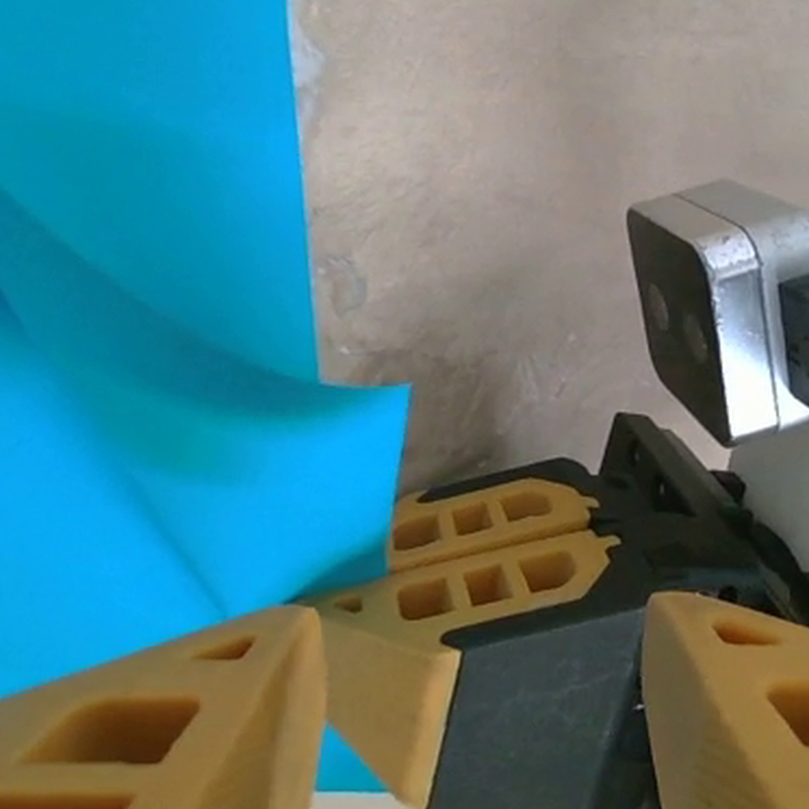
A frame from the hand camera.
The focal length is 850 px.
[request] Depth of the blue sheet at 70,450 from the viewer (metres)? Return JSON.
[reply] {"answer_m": 0.129}
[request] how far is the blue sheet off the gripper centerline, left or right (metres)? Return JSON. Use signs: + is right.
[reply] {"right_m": -0.062}
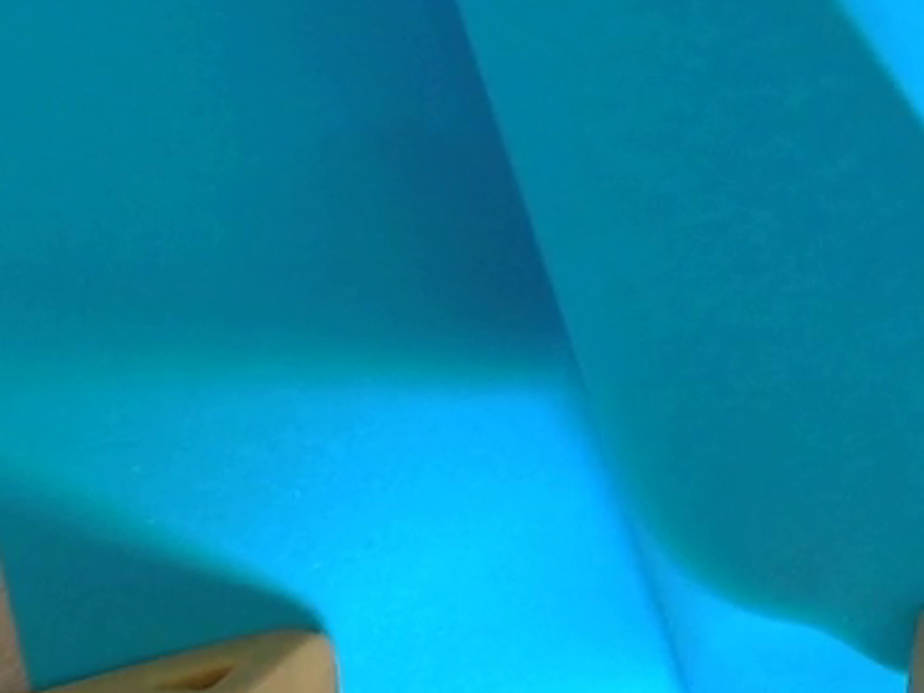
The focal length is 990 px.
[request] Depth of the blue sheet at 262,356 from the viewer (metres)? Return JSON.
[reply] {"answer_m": 0.075}
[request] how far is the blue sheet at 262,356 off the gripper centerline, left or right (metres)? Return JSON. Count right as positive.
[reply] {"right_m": -0.026}
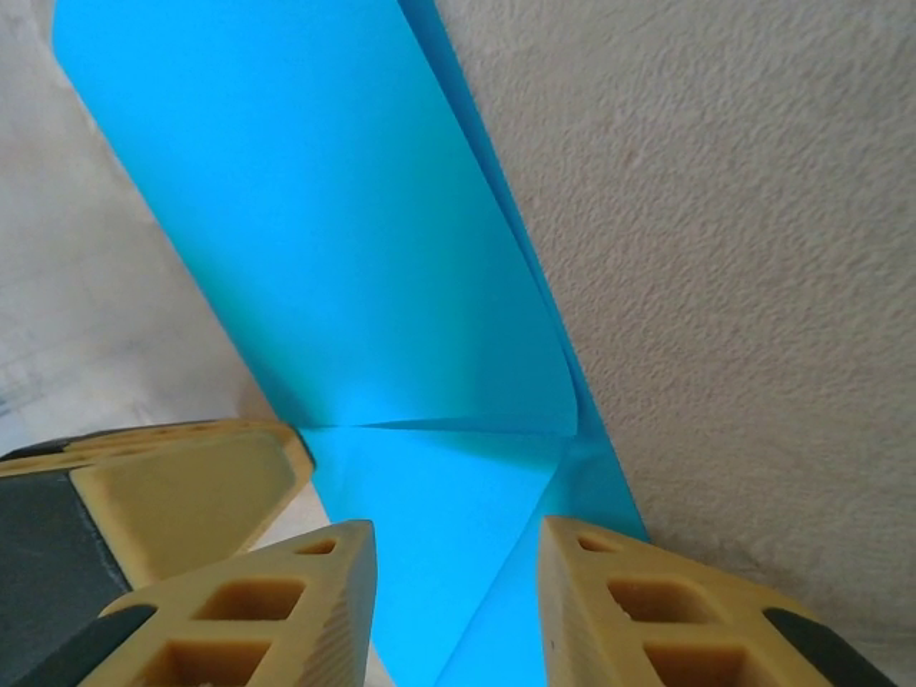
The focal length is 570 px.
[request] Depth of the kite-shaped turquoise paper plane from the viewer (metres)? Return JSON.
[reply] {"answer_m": 0.096}
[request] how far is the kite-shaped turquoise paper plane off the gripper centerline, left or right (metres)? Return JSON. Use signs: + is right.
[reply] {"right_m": -0.027}
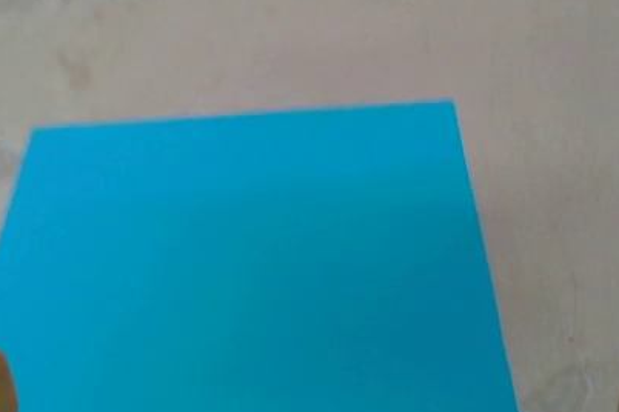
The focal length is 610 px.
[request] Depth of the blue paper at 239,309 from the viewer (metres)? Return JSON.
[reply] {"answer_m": 0.221}
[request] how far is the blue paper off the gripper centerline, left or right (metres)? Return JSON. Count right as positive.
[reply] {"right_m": -0.029}
